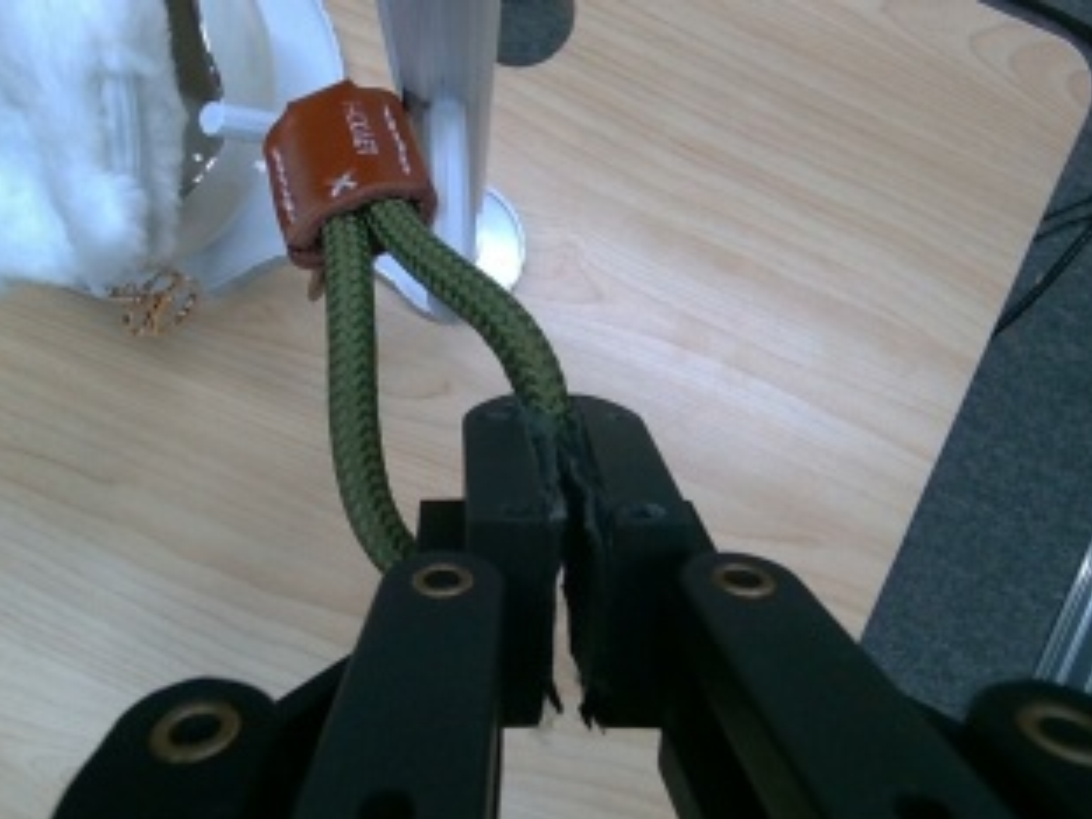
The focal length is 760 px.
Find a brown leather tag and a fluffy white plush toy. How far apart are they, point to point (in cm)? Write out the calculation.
Brown leather tag: at (344, 162), depth ≈ 11.5 cm
Fluffy white plush toy: at (36, 99), depth ≈ 18.3 cm
Offset in the image plane ≈ 9.6 cm
Depth offset = 18.3 − 11.5 = 6.8 cm
Total distance = √(offset in the image plane² + depth offset²) = √(9.6² + 6.8²) = 11.8 cm
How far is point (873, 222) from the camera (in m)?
0.334
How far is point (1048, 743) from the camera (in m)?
0.054
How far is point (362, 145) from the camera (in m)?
0.117
